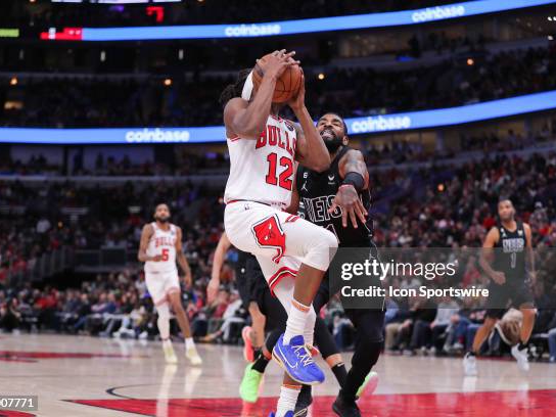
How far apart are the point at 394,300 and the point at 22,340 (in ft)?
27.8

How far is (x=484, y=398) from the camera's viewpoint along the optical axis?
7.63m

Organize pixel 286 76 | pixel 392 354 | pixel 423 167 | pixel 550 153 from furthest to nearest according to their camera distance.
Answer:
pixel 423 167
pixel 550 153
pixel 392 354
pixel 286 76

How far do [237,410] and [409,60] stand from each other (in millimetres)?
36088

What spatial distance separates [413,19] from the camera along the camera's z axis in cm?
3863

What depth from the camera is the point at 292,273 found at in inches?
212

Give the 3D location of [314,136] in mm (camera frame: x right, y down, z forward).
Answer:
(230, -456, 5412)

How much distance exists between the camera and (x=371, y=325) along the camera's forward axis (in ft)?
19.6

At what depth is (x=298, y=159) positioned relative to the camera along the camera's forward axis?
556cm

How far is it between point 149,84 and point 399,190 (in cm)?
1839

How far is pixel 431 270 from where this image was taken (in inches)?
673

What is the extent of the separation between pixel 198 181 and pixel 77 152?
24.6 ft

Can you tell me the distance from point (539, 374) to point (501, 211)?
2.08 metres

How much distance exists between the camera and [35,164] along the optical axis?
4361cm

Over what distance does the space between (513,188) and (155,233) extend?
1528 centimetres

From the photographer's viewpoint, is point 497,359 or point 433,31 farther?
point 433,31

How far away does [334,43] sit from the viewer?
4492 cm

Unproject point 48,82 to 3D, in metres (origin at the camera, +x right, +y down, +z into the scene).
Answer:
(-12.30, -6.76, 45.74)

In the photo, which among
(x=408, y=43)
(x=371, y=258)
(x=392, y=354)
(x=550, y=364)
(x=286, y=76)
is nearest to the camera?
(x=286, y=76)

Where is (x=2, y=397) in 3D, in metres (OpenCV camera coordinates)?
(-2.04, 1.40, 6.32)

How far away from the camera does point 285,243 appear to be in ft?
16.5

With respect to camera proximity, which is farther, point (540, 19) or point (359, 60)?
point (359, 60)

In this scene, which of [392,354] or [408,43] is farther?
[408,43]
